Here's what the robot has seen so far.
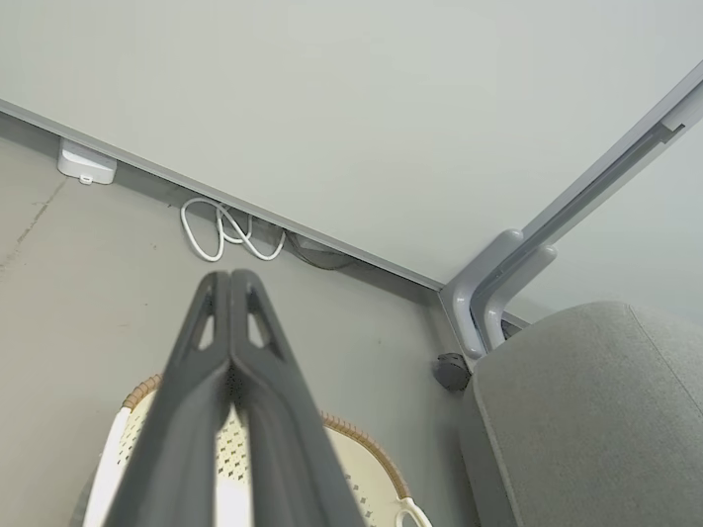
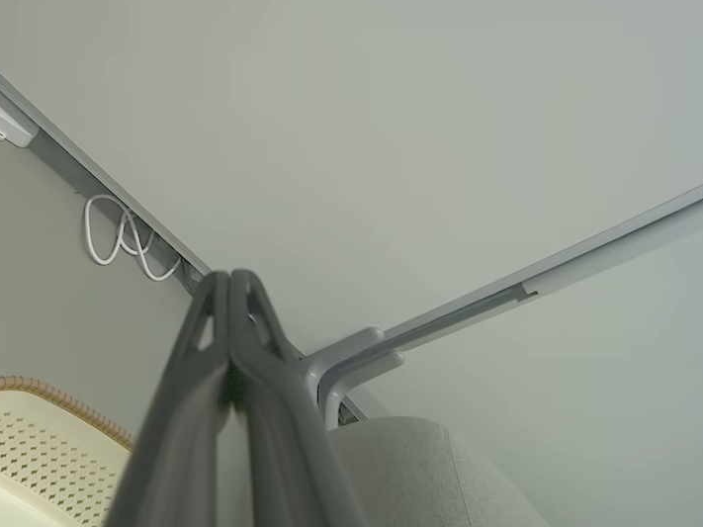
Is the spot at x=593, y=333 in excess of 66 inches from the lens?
no
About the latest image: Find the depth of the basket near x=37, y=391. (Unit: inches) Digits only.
14.5
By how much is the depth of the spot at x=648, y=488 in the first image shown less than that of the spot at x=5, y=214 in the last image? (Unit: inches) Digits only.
3.3
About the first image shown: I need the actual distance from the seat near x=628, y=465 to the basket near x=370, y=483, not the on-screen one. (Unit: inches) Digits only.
9.9
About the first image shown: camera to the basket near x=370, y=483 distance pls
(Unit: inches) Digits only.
19.8
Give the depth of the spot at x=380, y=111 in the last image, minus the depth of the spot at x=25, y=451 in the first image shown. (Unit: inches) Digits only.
10.1
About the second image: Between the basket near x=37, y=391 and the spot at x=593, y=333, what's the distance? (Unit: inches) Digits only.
36.5
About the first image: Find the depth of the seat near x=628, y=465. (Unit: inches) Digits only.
20.9
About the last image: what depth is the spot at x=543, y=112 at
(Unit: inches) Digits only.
28.0
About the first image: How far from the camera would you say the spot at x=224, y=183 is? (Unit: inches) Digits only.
31.0
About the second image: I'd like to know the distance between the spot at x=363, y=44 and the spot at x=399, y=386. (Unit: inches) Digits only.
27.7
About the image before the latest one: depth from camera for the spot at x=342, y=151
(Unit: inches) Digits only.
30.4
